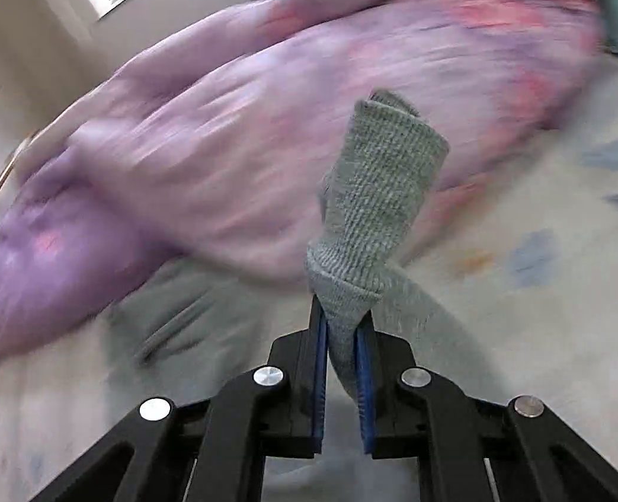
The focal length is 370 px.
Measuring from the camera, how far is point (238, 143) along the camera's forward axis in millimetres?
520

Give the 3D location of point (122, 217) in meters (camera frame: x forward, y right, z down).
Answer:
(0.674, -0.381, -0.061)

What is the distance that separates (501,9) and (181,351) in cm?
73.0

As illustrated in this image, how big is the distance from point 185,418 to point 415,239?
0.397 meters

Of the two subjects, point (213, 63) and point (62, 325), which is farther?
point (213, 63)

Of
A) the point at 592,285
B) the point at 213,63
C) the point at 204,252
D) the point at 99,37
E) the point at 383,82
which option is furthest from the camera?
the point at 99,37

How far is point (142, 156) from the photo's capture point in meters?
0.584

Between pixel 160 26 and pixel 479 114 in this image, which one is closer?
pixel 479 114

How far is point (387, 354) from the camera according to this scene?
0.096m

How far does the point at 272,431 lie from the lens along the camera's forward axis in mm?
72

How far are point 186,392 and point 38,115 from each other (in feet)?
10.057

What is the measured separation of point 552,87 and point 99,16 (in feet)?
10.029

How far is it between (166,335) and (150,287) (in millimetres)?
121

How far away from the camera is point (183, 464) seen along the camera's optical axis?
68 millimetres

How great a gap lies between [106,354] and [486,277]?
66.2cm

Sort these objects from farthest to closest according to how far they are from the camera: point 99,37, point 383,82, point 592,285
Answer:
1. point 99,37
2. point 383,82
3. point 592,285

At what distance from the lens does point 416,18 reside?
480mm

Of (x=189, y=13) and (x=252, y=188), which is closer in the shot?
(x=252, y=188)

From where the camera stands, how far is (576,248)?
0.366m

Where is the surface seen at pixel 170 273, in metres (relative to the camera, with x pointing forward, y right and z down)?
(0.626, -0.248, 0.044)

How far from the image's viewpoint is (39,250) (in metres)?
0.779

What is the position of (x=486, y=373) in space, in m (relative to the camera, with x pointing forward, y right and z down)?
(0.349, 0.189, 0.138)

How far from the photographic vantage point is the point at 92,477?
0.176 feet
